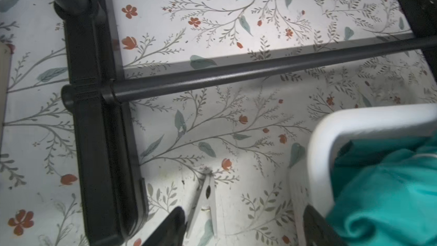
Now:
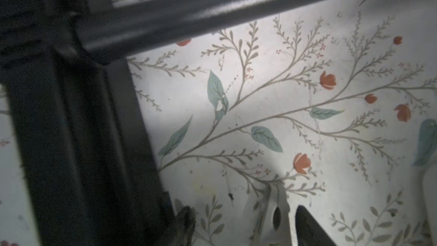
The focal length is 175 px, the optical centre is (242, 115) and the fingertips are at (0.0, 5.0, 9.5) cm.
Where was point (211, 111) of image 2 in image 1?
[175, 132]
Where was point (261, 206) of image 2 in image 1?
[200, 188]
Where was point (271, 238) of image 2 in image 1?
[203, 204]
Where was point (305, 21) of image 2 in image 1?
[233, 88]
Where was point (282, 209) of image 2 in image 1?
[211, 187]
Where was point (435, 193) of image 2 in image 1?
[293, 179]
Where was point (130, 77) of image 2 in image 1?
[129, 110]
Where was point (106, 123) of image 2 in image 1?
[119, 135]
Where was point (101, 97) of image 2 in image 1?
[117, 121]
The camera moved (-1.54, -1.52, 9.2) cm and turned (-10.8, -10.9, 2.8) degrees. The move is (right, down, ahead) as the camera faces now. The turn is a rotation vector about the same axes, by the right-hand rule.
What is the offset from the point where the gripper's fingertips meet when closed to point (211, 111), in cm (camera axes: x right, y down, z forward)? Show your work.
Match in image 1: (175, 132)
Lens distortion: small, but non-square pixels can throw off triangulation
Estimated depth ≈ 10.9 cm
Right of the camera = (x − centre x) × depth ÷ focal length = (211 − 242) × 10.9 ÷ 175 = -1.9 cm
Down from the camera = (y − centre y) × depth ÷ focal length = (111 − 115) × 10.9 ÷ 175 = -0.2 cm
From the fingertips = (right, down, depth) − fingertips = (-1.9, -0.2, 10.9) − (0.0, 5.0, 9.5) = (-1.9, -5.2, 1.4) cm
Would closing now pinch that exact spot? no
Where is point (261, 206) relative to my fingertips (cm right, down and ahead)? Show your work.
Match in image 1: (200, 188)
Lens distortion: small
Without the rotation = (200, 188) rotated by (10.8, 10.9, -2.8) degrees = (238, 151)
Shift in y = 151 − 206 = -55 px
Pixels from centre = 151 − 115 = 36 px
Depth = (focal length × move down − pixels from centre × move ahead) ÷ shift = (175 × (-1.52) − 36 × 9.2) ÷ (-55) = (-266 − 331.2) ÷ (-55) = -597.2 ÷ (-55) = 10.9 cm
Right of the camera ≈ 1.2 cm
Down from the camera ≈ 5.3 cm
From the fingertips = (right, down, depth) − fingertips = (1.2, 5.3, 10.9) − (0.0, 5.0, 9.5) = (1.2, 0.3, 1.4) cm
Would closing now pinch that exact spot? maybe
